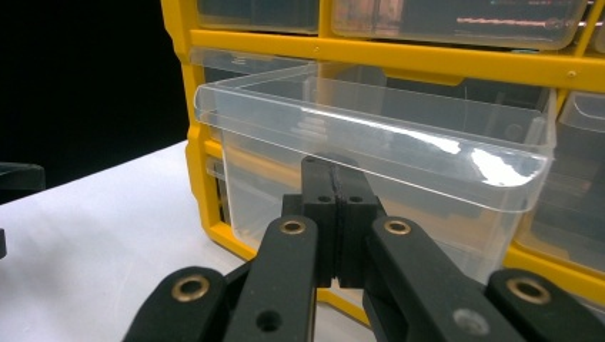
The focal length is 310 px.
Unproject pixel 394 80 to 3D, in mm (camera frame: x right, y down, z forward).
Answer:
(55, -54, 185)

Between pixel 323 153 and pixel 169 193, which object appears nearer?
pixel 323 153

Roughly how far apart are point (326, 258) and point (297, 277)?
31mm

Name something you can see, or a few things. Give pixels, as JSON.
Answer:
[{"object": "clear drawer", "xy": [370, 143]}]

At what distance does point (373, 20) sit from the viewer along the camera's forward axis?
0.164 metres

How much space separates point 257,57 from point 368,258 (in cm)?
17.0

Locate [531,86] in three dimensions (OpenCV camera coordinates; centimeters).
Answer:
(10.7, -3.9, 14.4)

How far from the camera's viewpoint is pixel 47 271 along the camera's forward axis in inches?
11.79

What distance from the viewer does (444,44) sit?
0.152 metres

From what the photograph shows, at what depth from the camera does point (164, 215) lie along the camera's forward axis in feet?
1.260

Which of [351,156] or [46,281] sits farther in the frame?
[46,281]

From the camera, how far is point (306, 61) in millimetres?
192

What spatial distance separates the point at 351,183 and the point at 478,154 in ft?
0.113

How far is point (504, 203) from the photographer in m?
0.078

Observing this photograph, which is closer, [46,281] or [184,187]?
[46,281]

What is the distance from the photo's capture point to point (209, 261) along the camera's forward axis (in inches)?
12.48

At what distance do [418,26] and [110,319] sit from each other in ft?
1.016

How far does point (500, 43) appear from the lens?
135 mm
